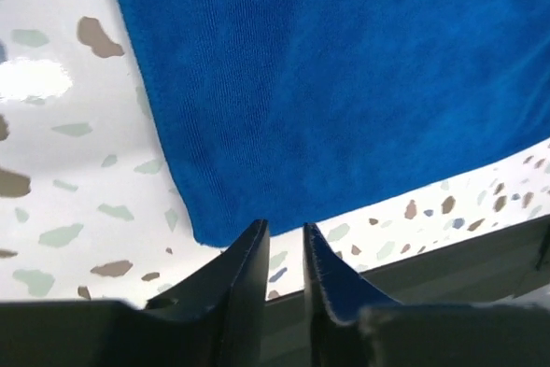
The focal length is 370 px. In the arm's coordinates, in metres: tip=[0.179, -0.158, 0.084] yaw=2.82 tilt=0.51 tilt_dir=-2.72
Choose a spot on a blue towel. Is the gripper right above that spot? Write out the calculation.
Blue towel: at (329, 77)
Where the gripper would land: (241, 154)
Gap right in the image ~ 0.052 m
Gap up in the image ~ 0.040 m
Image right, in the arm's axes = (cos(yaw), sin(yaw)) = (cos(2.82), sin(2.82)) = (-0.949, 0.316)
Image up, in the arm's axes = (-sin(yaw), cos(yaw)) = (-0.316, -0.949)
Move = gap right * image right + gap up * image up = 0.052 * (-0.949, 0.316) + 0.040 * (-0.316, -0.949) = (-0.062, -0.022) m
New position = tip + move = (0.179, -0.158) + (-0.062, -0.022) = (0.117, -0.180) m
Length of the move = sqrt((-0.062)**2 + (-0.022)**2) = 0.066 m
Lined up (within 0.02 m)? 0.066 >= 0.02, so no
